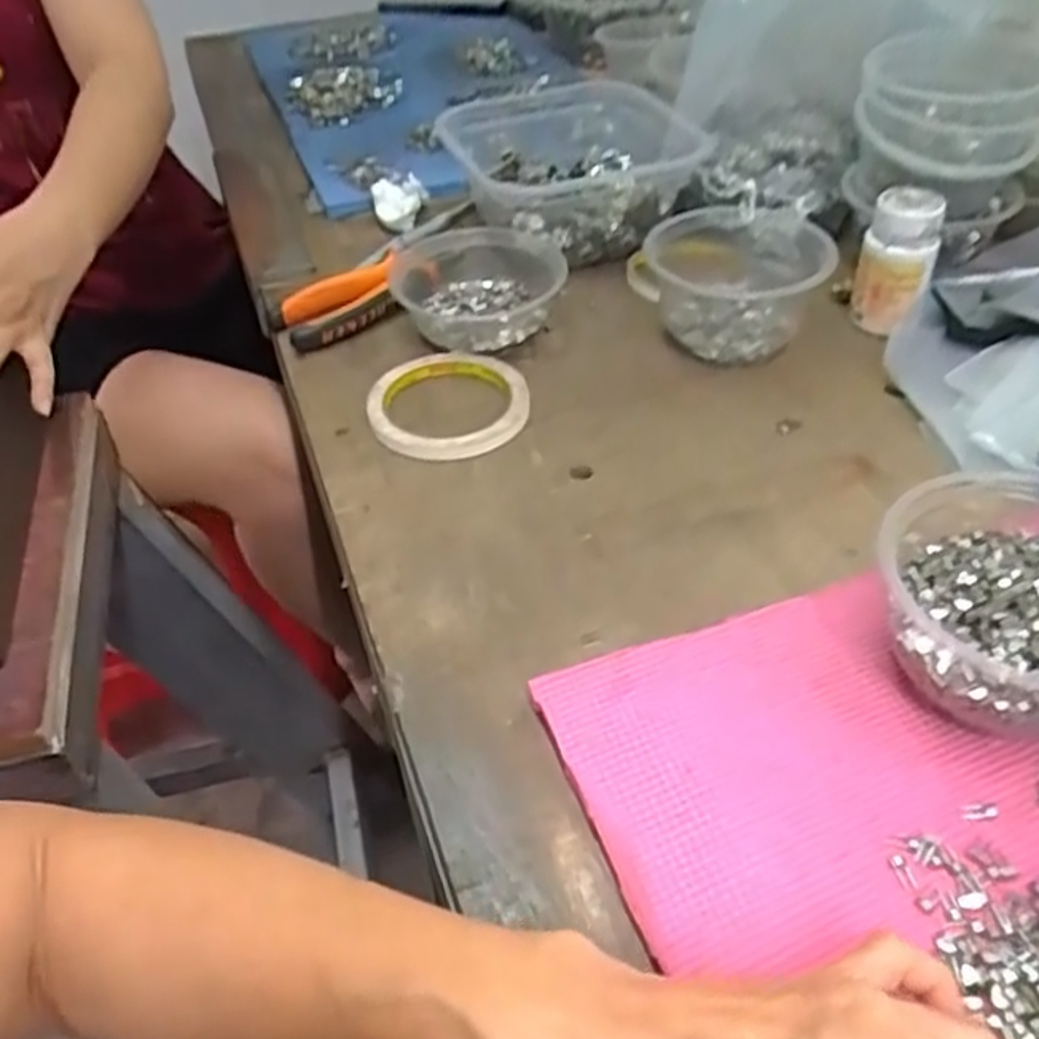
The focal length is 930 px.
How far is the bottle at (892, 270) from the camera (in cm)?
59.1
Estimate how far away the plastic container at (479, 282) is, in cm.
63.4
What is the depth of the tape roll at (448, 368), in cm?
57.5
